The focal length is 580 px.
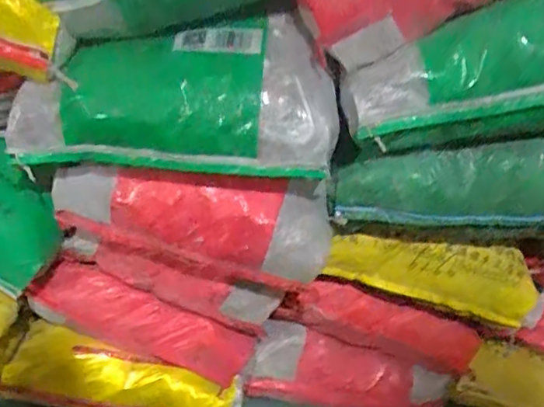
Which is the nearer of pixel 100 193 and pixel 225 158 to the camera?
pixel 225 158

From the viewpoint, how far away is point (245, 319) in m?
0.847

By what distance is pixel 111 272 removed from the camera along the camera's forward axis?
832mm

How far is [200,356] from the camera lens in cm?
88.3

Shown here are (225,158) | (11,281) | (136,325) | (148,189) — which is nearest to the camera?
(225,158)

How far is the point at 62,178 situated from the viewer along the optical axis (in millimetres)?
708

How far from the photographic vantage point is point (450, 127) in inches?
24.44

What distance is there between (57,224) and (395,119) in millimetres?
459

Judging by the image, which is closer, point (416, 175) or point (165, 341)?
point (416, 175)

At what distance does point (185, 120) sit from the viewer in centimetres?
60.4

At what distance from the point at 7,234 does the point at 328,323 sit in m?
0.479

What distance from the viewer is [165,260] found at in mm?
802

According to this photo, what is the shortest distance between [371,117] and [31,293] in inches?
22.40

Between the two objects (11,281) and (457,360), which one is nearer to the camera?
(11,281)

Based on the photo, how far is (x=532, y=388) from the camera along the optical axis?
960mm

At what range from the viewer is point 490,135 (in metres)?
0.644

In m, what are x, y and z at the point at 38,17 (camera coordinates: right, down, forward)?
(-0.237, -0.189, 0.584)

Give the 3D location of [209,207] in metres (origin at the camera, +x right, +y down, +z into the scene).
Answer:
(-0.074, 0.005, 0.685)

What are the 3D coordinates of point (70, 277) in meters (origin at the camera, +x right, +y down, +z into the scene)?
(-0.294, 0.108, 0.838)

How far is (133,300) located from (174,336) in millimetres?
84

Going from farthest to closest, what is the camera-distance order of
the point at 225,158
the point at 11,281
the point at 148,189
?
1. the point at 11,281
2. the point at 148,189
3. the point at 225,158

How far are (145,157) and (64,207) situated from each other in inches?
6.93

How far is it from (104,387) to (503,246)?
0.639 meters
